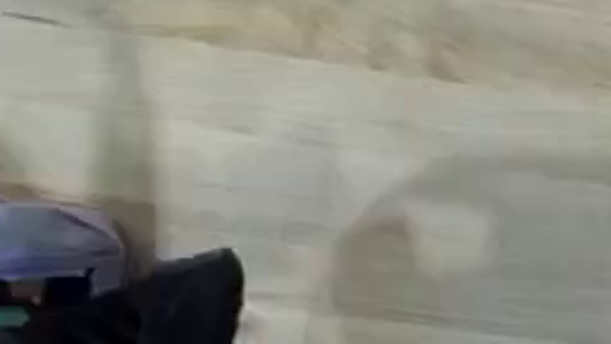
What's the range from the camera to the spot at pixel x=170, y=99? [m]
~0.495 meters.
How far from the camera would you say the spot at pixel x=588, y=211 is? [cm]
~47.2 centimeters.
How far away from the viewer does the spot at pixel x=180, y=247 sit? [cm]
~49.0 centimeters.
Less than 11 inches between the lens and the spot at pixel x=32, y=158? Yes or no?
No.
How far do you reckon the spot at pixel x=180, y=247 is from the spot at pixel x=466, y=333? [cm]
~16.4 centimeters.
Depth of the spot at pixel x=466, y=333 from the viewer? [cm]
~47.4 centimeters.
